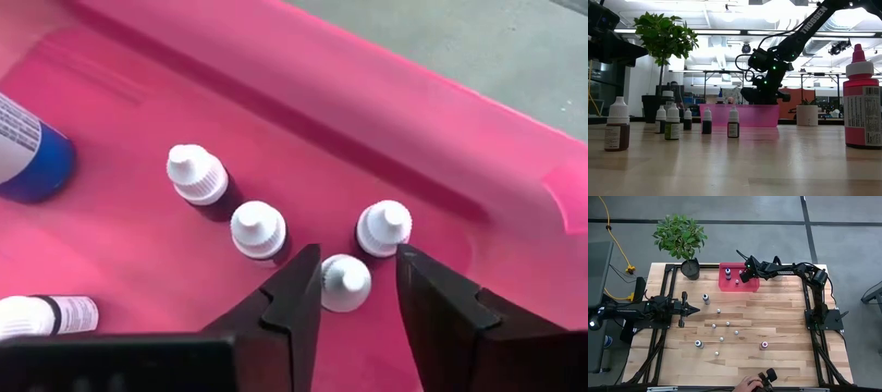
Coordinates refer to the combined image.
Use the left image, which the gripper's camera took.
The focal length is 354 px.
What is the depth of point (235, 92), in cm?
16.1
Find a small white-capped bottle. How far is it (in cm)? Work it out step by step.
Location: (346, 282)
Endpoints: (346, 254), (346, 311)
Apparent size = 311 - 254 = 57 px
Actual size ≈ 1.8 cm
Distance = focal length × actual size / apparent size = 354 × 1.8 / 57 = 11.2 cm
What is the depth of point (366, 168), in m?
0.15
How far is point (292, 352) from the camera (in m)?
0.06
